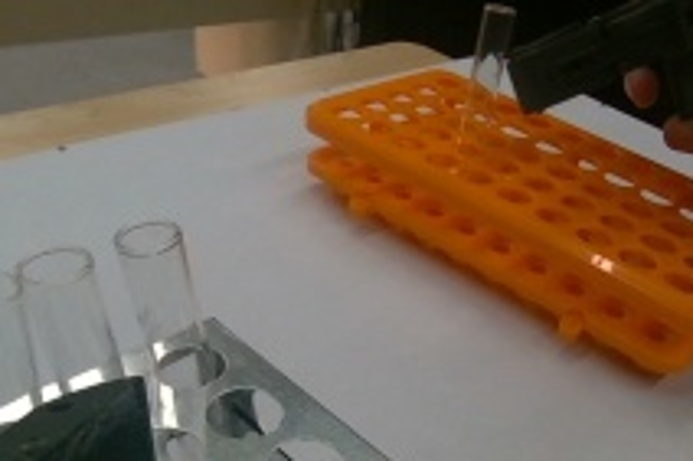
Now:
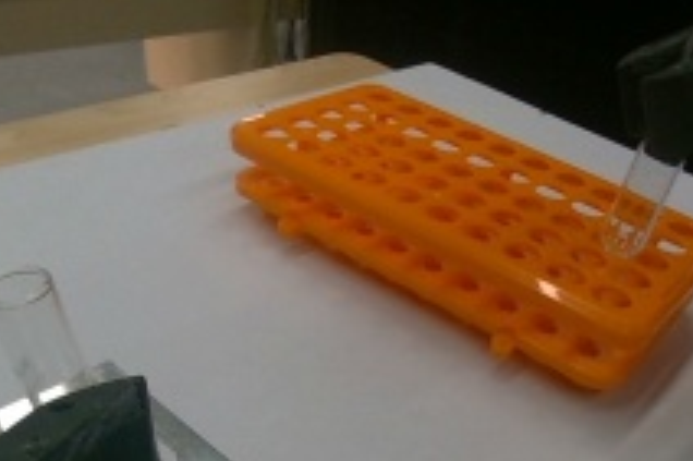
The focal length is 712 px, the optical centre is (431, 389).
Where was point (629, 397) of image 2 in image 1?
out of view
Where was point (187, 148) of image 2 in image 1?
[257, 128]
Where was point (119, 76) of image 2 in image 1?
[170, 64]
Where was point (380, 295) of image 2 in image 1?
[447, 276]
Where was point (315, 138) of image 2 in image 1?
[387, 120]
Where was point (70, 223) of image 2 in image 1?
[148, 196]
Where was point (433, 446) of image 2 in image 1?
[501, 422]
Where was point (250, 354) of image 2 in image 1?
[323, 327]
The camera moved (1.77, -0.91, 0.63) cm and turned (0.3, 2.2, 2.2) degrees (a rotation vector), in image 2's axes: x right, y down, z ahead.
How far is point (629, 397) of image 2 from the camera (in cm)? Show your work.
Match in image 1: out of view, so can't triangulate
Depth by eye ~ 33.2 cm
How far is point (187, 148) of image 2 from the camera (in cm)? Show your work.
Match in image 1: (257, 128)
Lens distortion: small
With the camera's turn undone = (257, 128) rotated by (-0.3, -2.2, -2.2) degrees = (218, 137)
Parallax in x = 218 - 187 = 31 px
Pixels from centre = 218 - 431 = -213 px
Depth = (focal length * move right - pixels from centre * move ahead) / parallax = (712 * 1.77 - (-213) * 0.63) / 31 = (1260.24 - (-134.19)) / 31 = 1394.43 / 31 = 45.0 cm
